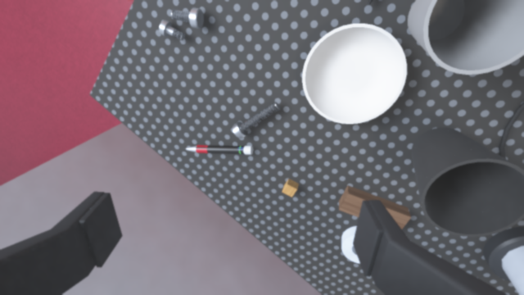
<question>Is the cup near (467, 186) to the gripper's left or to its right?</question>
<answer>right</answer>
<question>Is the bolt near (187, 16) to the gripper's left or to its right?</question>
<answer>left</answer>
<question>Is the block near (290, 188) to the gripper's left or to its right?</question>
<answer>right</answer>
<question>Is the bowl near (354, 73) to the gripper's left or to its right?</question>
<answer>right</answer>
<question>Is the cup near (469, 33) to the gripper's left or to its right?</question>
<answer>right</answer>
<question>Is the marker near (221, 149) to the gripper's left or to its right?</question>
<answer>left</answer>
